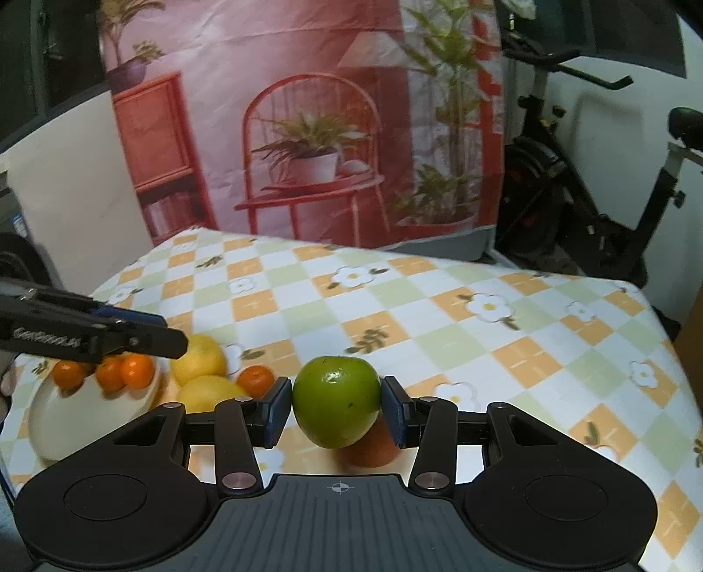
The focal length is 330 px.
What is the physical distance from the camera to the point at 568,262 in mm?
1128

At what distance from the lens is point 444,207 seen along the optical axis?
3.613ft

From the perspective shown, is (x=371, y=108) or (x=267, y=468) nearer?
(x=267, y=468)

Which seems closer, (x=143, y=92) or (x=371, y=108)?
(x=143, y=92)

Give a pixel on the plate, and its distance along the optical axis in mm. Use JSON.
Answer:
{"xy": [79, 418], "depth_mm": 263}

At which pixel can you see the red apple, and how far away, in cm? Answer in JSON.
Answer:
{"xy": [374, 449], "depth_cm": 19.1}

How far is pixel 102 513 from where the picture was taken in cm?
3.9

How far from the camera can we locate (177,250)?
0.599 m

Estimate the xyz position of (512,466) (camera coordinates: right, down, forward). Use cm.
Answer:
(3.8, 3.4, 5.7)

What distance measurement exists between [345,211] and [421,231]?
30.3 cm

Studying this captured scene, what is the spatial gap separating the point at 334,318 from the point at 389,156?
30.51 inches

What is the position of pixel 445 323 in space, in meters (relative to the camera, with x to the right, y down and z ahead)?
(0.117, 0.018, 0.337)

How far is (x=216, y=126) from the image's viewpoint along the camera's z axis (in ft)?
2.467

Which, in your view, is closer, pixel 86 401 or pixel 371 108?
pixel 86 401

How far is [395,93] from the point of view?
835mm

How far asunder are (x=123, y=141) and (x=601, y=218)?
4.355ft

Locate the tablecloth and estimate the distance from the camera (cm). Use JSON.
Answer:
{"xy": [440, 317], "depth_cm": 34.8}

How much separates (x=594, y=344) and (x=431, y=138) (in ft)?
2.958

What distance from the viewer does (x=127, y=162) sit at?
0.713m

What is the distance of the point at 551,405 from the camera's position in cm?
23.0

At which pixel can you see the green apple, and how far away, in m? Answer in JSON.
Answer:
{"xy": [336, 401], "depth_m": 0.132}

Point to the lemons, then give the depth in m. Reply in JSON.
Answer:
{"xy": [200, 359], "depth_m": 0.267}
